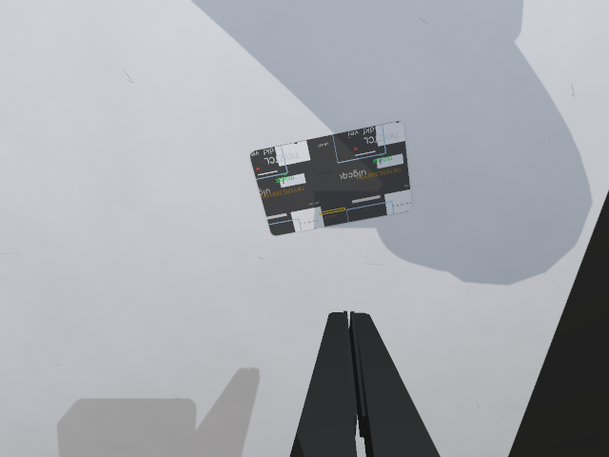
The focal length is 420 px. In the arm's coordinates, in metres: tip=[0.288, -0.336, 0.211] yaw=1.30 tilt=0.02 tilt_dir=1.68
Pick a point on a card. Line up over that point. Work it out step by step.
Card: pixel (334, 178)
Where the gripper would land: (330, 189)
Gap right in the picture: about 0.002 m
Gap up in the picture: about 0.007 m
Picture right, in the arm's axes = (cos(yaw), sin(yaw)) = (cos(1.30), sin(1.30)) = (0.267, 0.964)
Picture up, in the arm's axes = (-sin(yaw), cos(yaw)) = (-0.964, 0.267)
Move = gap right * picture right + gap up * picture up = 0.002 * (0.267, 0.964) + 0.007 * (-0.964, 0.267) = (-0.006, 0.004) m
Goal = tip + move = (0.288, -0.336) + (-0.006, 0.004) = (0.282, -0.332) m
Length of the move = sqrt((-0.006)^2 + 0.004^2) = 0.007 m
Lined up before moving (within 0.02 m)? 0.007 < 0.02, so yes
